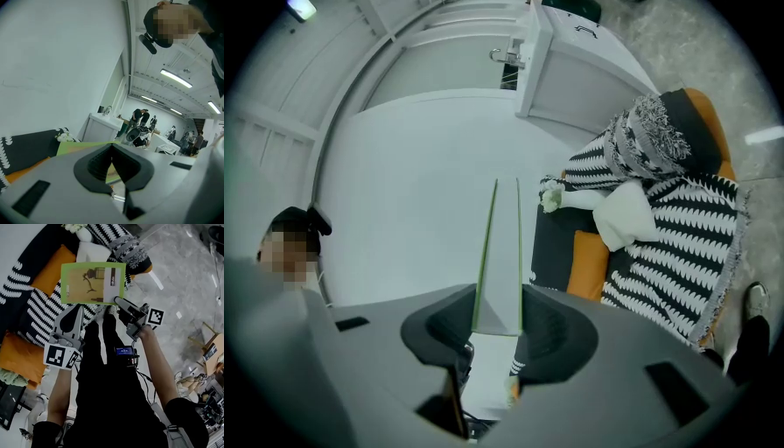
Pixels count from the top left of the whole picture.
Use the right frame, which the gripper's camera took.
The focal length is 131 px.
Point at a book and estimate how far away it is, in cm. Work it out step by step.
Location: (499, 263)
Edge pixels: (481, 256), (521, 256)
Size in the image = 521 - 481 = 40 px
Actual size ≈ 3.7 cm
Distance = focal length × actual size / size in the image = 131 × 3.7 / 40 = 12.1 cm
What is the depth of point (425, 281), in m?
0.68
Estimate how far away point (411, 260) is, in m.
0.67
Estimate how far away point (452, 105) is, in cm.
63.8
